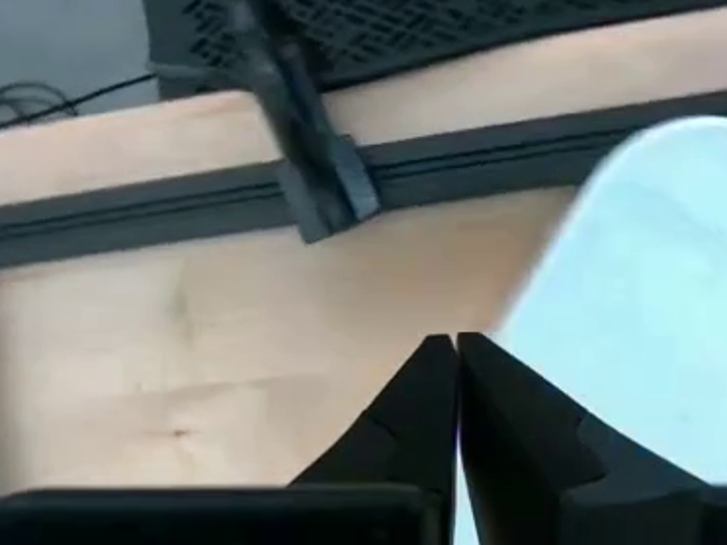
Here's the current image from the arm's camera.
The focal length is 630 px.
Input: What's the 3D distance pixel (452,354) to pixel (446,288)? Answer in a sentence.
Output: distance from pixel (452,354) to pixel (446,288) is roughly 11.6cm
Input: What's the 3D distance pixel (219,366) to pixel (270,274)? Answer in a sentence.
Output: distance from pixel (219,366) to pixel (270,274) is roughly 3.7cm
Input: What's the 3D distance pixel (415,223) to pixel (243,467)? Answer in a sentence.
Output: distance from pixel (415,223) to pixel (243,467) is roughly 10.5cm
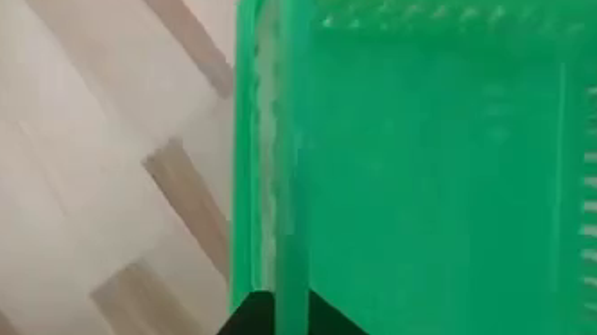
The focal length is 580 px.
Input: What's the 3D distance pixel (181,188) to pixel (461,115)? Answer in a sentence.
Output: distance from pixel (181,188) to pixel (461,115) is roughly 9.1cm
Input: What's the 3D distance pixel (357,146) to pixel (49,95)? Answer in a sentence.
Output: distance from pixel (357,146) to pixel (49,95) is roughly 10.8cm
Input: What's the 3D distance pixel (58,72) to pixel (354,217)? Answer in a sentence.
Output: distance from pixel (58,72) to pixel (354,217) is roughly 11.3cm
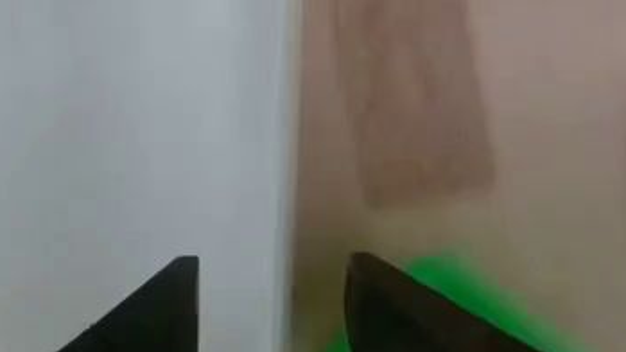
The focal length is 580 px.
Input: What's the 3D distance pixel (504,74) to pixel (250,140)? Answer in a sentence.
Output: distance from pixel (504,74) to pixel (250,140) is roughly 9.4cm
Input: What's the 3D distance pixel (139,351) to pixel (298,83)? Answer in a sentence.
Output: distance from pixel (139,351) to pixel (298,83) is roughly 16.6cm
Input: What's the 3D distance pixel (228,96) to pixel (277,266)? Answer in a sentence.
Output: distance from pixel (228,96) to pixel (277,266) is roughly 6.9cm
